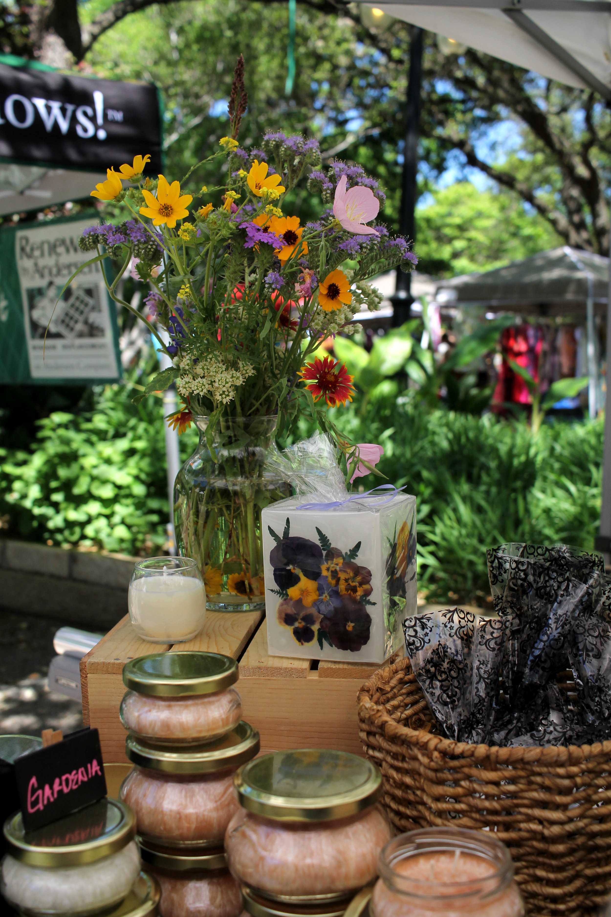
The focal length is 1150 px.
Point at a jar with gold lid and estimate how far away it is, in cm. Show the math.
Pixel: (306, 826)
Edges: (236, 876), (379, 773)
Size in pixels = sqrt((379 - 236)**2 + (876 - 773)**2) = 176 px
Real size ~ 11.4 cm
Distance from the camera = focal length * real size / size in pixels = 1150 * 11.4 / 176 = 74.5 cm
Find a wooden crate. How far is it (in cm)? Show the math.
Pixel: (259, 686)
Edges: (81, 669), (355, 700)
Size in pixels = sqrt((355 - 81)**2 + (700 - 669)**2) = 276 px
Real size ~ 23.9 cm
Distance from the camera = focal length * real size / size in pixels = 1150 * 23.9 / 276 = 99.6 cm
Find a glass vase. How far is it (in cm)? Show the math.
Pixel: (227, 509)
Edges: (223, 610), (231, 417)
Size in pixels = sqrt((231 - 223)**2 + (610 - 417)**2) = 193 px
Real size ~ 18.6 cm
Distance from the camera = focal length * real size / size in pixels = 1150 * 18.6 / 193 = 110.8 cm
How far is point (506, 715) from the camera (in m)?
0.960
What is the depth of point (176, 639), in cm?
102.2
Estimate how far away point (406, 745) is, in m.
0.844
